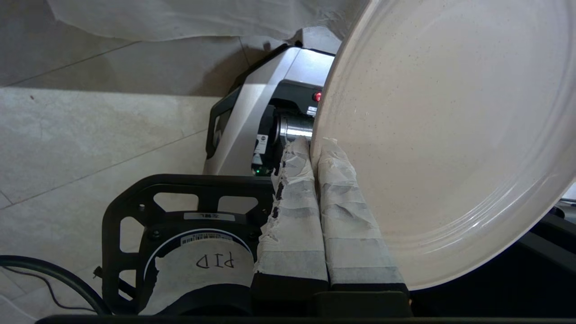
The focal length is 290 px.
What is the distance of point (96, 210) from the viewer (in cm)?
106.2

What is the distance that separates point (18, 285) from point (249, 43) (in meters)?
1.240

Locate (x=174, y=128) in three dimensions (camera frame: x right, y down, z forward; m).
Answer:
(-0.399, -0.128, 1.024)

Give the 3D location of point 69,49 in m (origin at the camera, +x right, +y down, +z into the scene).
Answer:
(-0.641, -0.340, 0.850)

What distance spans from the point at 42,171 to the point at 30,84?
285 mm

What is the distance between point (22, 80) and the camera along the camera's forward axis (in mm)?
849

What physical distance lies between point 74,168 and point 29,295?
0.579 metres

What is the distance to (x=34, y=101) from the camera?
87.9cm

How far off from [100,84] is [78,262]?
704 mm

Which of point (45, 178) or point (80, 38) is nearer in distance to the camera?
point (80, 38)

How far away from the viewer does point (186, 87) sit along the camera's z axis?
38.61 inches

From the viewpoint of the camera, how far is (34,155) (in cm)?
93.8

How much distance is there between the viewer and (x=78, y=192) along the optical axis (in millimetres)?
1021

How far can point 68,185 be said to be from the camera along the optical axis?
1.003 metres

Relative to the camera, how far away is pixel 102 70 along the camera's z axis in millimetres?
896

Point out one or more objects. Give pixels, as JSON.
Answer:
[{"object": "cream-beige plate", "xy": [441, 135]}]

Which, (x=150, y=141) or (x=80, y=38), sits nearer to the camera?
(x=80, y=38)
